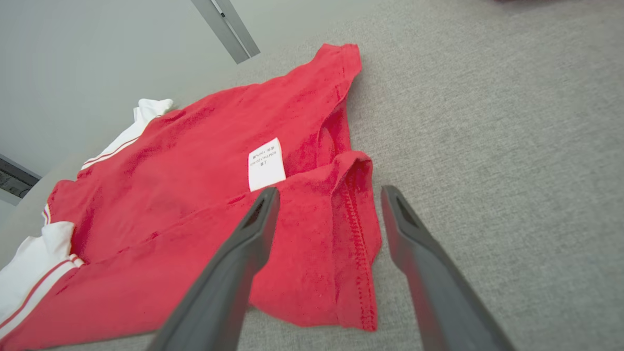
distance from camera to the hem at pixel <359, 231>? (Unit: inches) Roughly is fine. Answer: 5
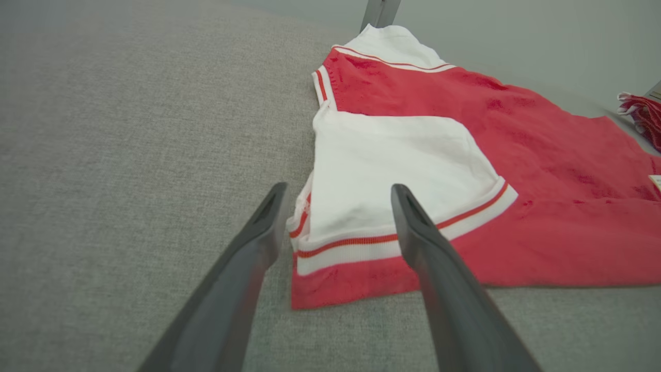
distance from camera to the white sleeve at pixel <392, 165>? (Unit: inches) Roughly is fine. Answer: 7
